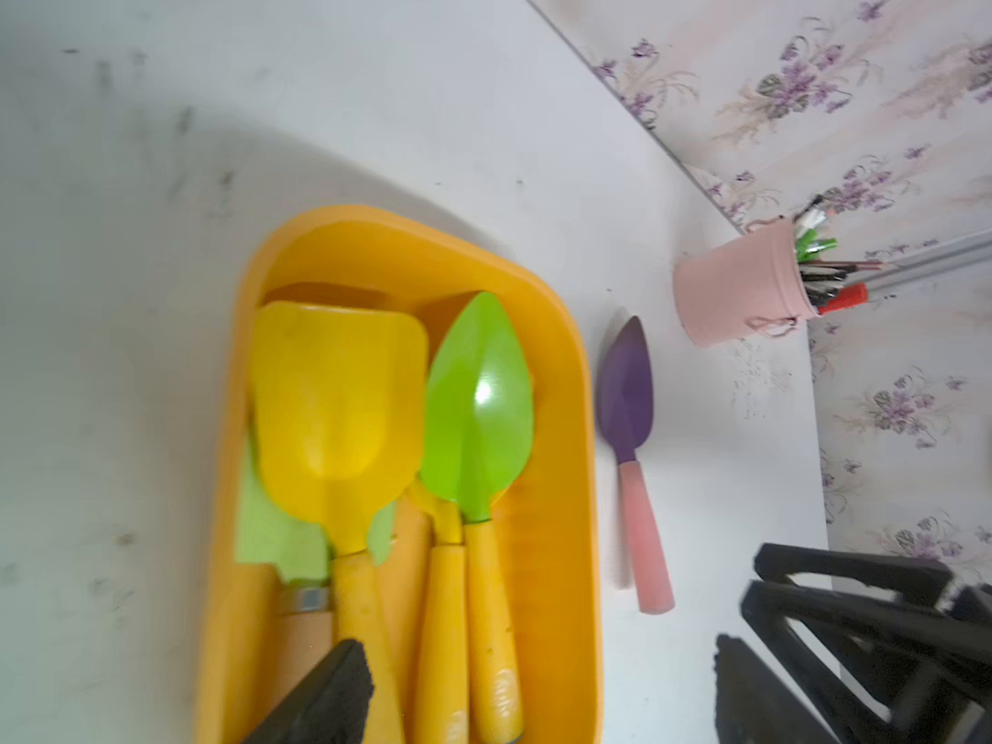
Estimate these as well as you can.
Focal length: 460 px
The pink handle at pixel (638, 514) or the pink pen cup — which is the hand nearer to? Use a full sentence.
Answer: Of the two candidates, the pink handle at pixel (638, 514) and the pink pen cup, the one nearest the TCP is the pink handle.
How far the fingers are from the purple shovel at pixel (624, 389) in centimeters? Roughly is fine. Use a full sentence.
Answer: The purple shovel is located 30 cm from the end effector's fingertips.
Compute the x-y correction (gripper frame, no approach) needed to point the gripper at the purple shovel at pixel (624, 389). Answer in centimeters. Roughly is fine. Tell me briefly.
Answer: Move 6 cm right and 7 cm down.
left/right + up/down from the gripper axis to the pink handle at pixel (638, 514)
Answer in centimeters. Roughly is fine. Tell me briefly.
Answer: You'd move 7 cm right and 14 cm down.
